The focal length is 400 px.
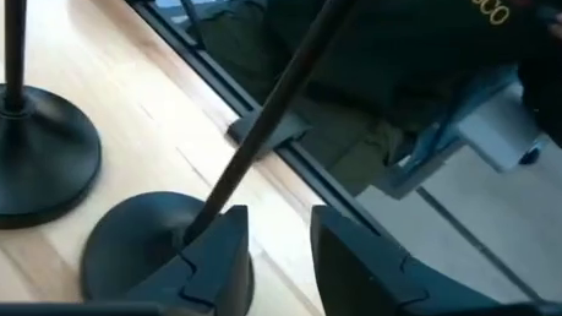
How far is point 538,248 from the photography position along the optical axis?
1898 millimetres

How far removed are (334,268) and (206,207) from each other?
0.05 metres

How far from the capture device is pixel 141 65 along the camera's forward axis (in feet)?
0.74

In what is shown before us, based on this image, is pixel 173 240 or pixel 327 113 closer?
pixel 173 240

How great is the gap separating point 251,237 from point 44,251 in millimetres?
87

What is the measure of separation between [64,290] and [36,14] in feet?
0.54

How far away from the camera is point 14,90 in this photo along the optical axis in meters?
0.13

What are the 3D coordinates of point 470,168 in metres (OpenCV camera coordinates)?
(0.955, 0.053, 2.090)

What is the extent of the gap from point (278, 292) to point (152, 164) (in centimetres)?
8.3

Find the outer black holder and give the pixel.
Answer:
[168,254]

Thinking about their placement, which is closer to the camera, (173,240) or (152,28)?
(173,240)

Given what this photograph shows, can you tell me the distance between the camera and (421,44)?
603 millimetres

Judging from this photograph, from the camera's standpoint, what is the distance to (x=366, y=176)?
2.381 ft

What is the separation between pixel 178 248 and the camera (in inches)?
5.50

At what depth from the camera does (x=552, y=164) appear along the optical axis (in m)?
2.59

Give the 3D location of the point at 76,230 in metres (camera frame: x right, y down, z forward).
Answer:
(-0.080, 0.029, 0.148)

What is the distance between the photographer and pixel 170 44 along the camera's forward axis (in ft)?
0.83

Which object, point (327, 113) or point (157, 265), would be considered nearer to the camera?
point (157, 265)
